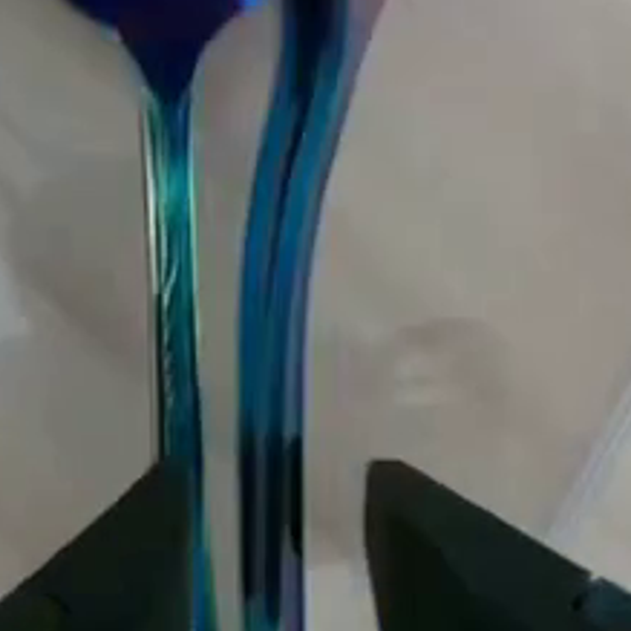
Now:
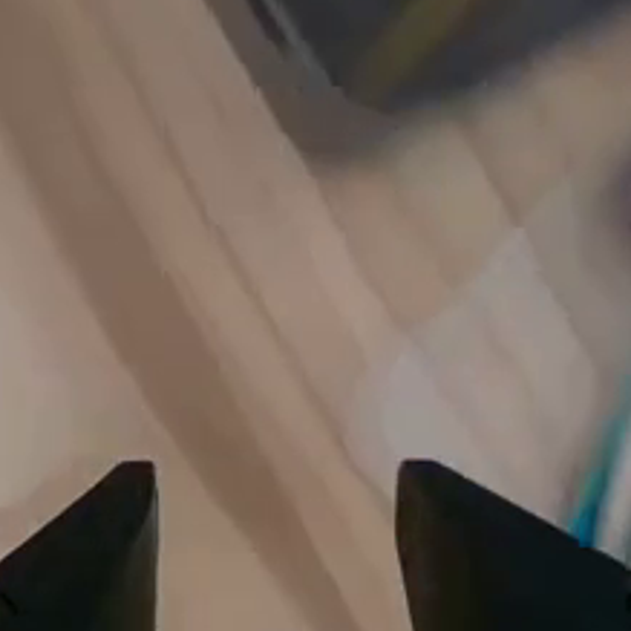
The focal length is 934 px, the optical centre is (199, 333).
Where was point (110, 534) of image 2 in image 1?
on the gripper
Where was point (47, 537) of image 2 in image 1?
on the gripper
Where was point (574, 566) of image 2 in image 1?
on the gripper
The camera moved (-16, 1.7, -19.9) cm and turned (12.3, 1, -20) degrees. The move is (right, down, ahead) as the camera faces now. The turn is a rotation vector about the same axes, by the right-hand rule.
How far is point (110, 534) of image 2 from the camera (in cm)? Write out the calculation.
Match in image 1: it moves with the camera, so can't triangulate
Depth ≈ 8.2 cm
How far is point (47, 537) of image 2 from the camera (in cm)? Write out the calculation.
Match in image 1: it moves with the camera, so can't triangulate
Depth ≈ 8.2 cm
